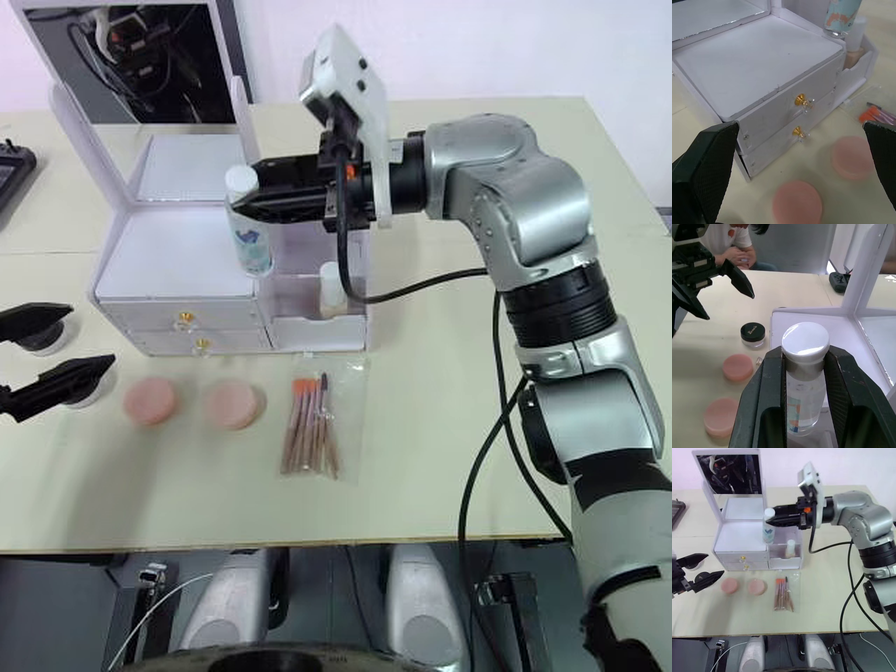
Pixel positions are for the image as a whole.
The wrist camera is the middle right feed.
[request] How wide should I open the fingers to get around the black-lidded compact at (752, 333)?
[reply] About 2 inches.
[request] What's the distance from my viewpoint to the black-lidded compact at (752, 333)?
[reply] About 15 inches.
